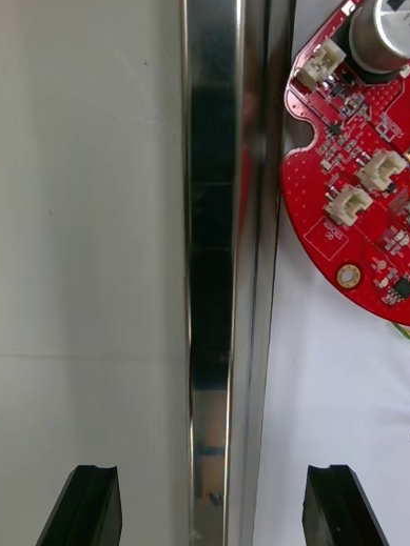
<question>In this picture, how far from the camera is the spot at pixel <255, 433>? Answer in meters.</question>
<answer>0.14 meters</answer>
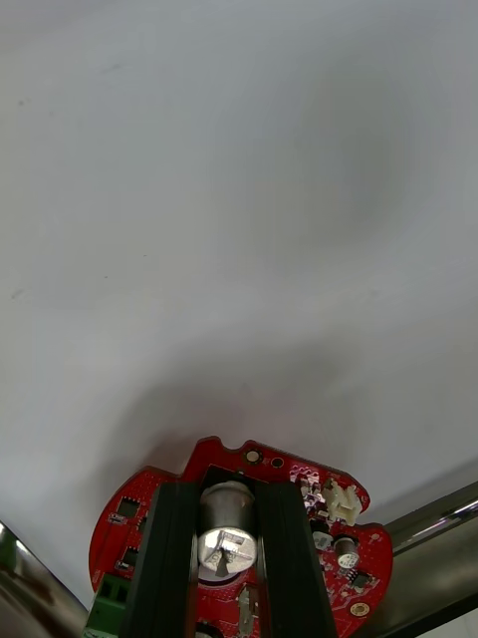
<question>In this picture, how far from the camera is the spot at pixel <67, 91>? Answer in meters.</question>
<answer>0.09 meters</answer>
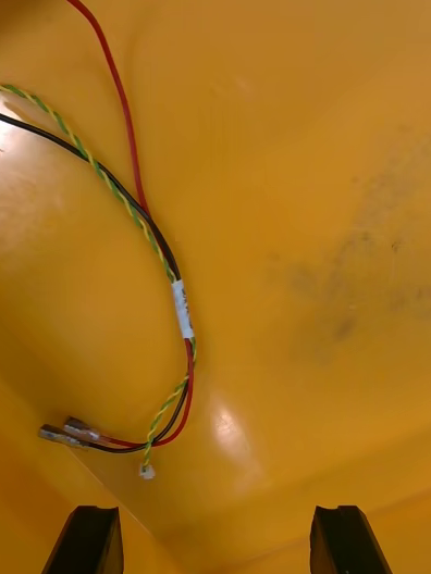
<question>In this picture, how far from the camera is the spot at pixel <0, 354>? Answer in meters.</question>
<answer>0.18 meters</answer>
